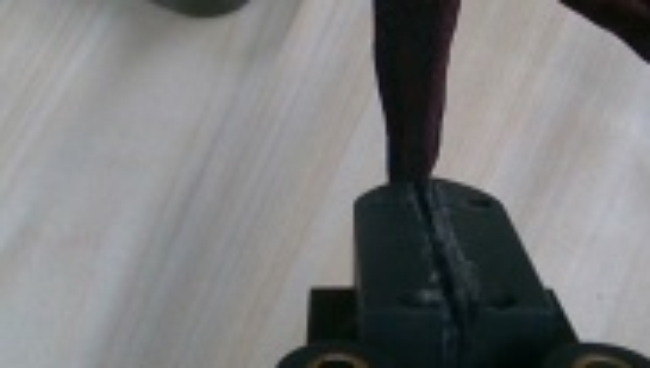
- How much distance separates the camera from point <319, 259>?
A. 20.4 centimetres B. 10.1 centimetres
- A
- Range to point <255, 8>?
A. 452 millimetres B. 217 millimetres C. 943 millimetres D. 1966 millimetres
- B
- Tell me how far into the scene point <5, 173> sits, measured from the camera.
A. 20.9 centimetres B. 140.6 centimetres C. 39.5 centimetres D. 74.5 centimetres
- A
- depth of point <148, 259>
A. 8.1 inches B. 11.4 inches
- A
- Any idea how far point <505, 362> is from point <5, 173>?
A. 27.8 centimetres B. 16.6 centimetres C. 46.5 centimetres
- B
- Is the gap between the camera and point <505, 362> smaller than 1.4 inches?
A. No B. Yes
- A
